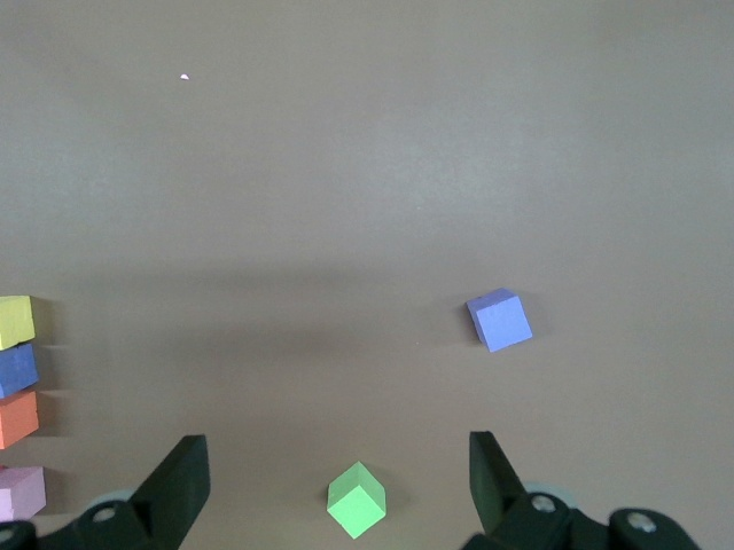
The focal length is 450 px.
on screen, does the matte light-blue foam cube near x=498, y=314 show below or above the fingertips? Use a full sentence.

In the photo, the matte light-blue foam cube near x=498, y=314 is above the fingertips.

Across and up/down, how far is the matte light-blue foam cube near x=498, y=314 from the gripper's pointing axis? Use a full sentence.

The alignment correction needed for the matte light-blue foam cube near x=498, y=314 in the gripper's own frame is 17.9 cm to the right and 3.5 cm down.

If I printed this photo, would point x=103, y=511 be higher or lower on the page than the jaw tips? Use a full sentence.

In the photo, point x=103, y=511 appears lower than the jaw tips.

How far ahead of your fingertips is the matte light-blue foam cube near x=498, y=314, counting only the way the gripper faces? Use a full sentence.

Depth-wise, along the approach, the matte light-blue foam cube near x=498, y=314 lies in front of the fingers by 40.1 cm.

